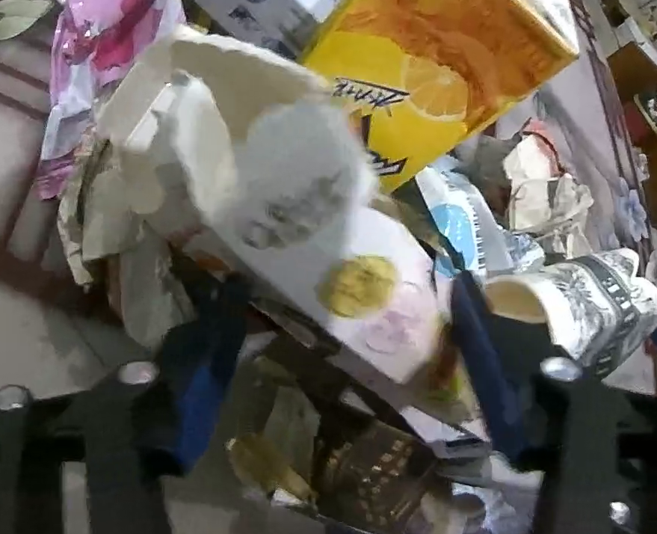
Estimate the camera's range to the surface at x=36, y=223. approx. 14.8 centimeters
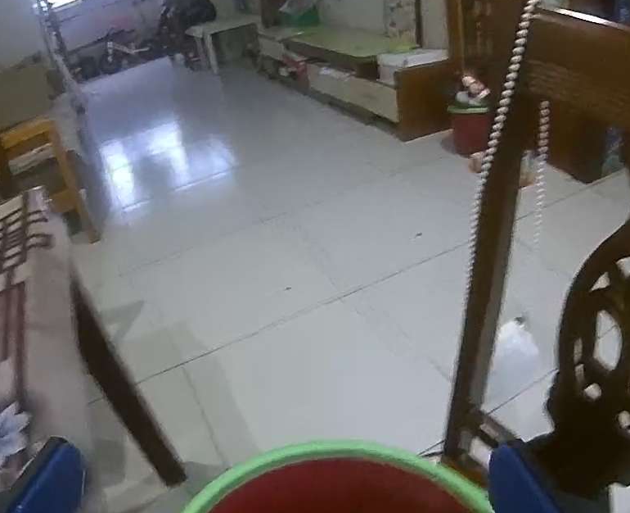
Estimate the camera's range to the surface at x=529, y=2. approx. 36.1 centimeters
